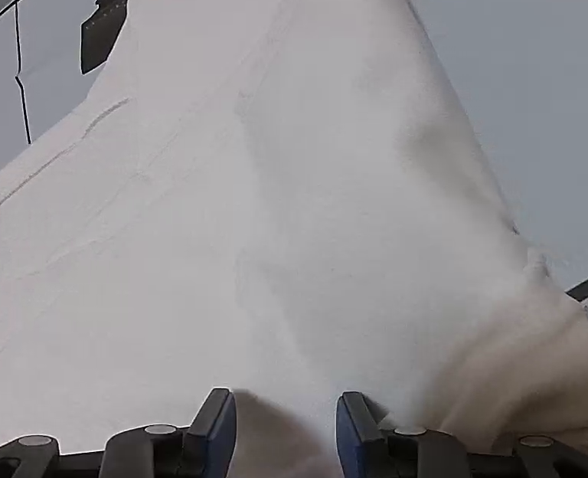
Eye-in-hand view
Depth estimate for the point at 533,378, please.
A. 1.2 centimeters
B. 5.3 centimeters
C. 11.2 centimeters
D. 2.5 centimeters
C
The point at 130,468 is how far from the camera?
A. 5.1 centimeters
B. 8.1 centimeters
B
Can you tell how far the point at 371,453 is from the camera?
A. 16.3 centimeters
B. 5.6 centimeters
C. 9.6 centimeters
C
